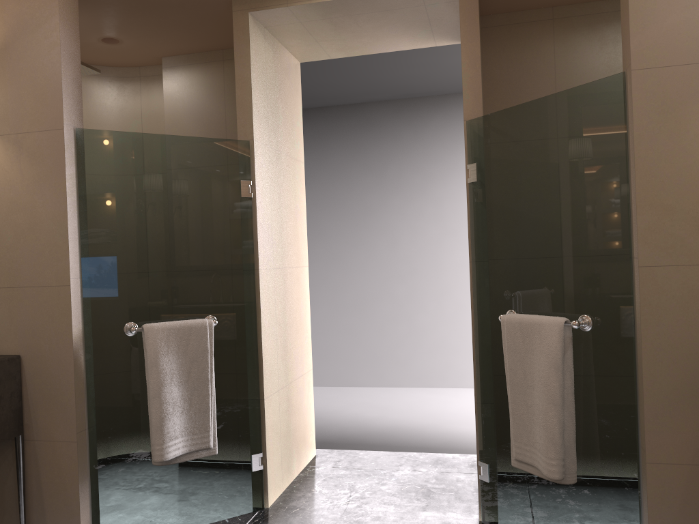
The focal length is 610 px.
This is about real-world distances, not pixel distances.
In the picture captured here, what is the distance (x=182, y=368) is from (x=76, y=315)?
49cm

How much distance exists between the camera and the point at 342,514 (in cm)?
284

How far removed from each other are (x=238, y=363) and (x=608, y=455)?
11.3 feet

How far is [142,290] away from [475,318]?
126 inches

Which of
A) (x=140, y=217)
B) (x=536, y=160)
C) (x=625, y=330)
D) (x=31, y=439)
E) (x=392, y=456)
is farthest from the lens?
(x=140, y=217)

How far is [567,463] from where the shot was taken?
88.0 inches

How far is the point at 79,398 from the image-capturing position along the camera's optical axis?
2.50 meters

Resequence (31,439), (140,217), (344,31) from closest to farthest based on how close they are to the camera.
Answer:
(31,439)
(344,31)
(140,217)

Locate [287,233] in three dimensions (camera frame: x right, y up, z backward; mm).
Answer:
(-347, 157, -3361)

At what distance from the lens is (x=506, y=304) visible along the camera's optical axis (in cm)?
565

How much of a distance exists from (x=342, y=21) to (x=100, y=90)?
1736mm

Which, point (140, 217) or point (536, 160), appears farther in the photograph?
point (140, 217)

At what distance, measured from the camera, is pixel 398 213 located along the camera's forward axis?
18.2ft

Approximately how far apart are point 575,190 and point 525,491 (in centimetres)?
264

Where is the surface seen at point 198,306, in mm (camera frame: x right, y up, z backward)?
(-1497, -445, -6020)

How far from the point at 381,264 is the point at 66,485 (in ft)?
11.7

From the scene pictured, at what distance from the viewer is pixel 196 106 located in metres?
3.71

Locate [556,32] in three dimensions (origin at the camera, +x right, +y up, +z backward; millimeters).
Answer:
(1100, 1219, -3214)

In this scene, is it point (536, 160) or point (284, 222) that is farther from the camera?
point (536, 160)

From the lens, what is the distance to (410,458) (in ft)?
11.8

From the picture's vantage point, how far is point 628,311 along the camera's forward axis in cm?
491

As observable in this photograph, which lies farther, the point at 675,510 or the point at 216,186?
the point at 216,186

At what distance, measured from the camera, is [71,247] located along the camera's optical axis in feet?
8.14
